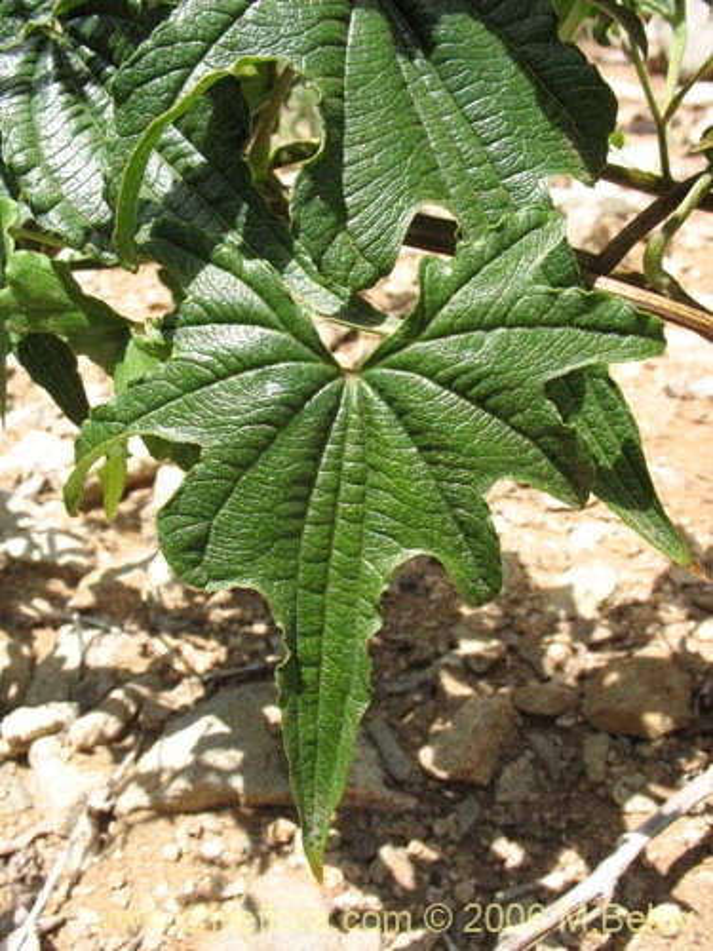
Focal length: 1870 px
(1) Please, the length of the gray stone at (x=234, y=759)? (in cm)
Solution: 6.1 centimetres
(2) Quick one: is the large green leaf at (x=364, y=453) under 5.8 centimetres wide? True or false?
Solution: false
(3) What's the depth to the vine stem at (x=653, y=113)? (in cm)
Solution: 33.5 centimetres
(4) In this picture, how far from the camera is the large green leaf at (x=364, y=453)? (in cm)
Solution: 30.3 centimetres
